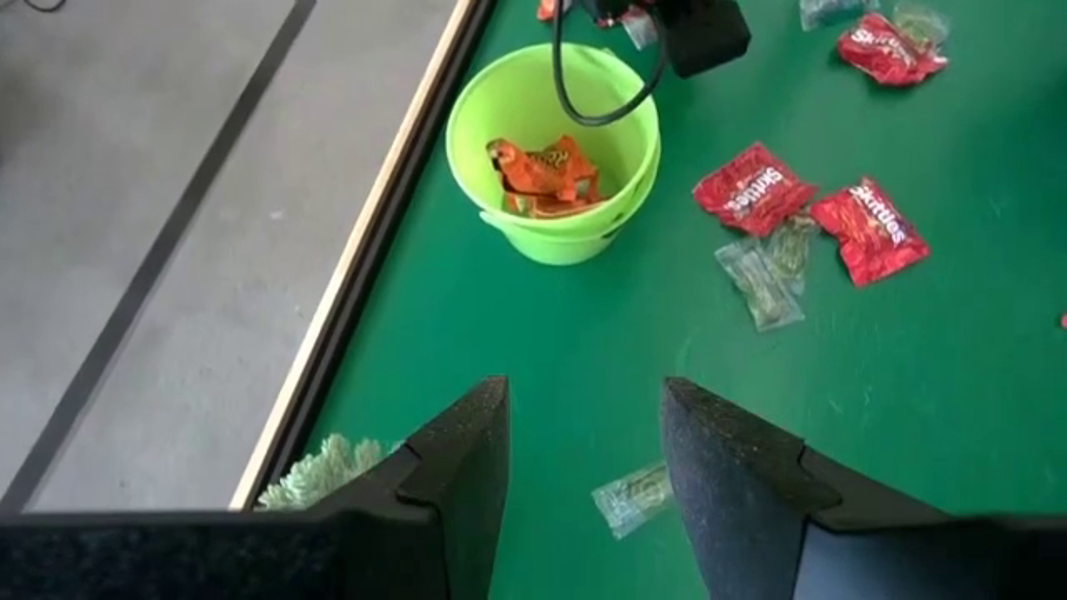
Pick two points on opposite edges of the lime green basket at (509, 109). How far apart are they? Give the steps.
True size ≈ 14.9 cm
Opposite edges: (458, 101), (642, 199)
Size in the image = √((642 - 458)² + (199 - 101)²) = 208 px
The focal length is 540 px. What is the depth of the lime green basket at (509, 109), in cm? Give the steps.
Distance = focal length × true size / size in the image = 540 × 14.9 / 208 = 38.7 cm
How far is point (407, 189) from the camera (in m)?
0.496
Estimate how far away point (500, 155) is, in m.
0.433
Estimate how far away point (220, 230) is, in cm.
153.9
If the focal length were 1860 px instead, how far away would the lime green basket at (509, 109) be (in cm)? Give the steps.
Distance = focal length × true size / size in the image = 1860 × 14.9 / 208 = 133.2 cm
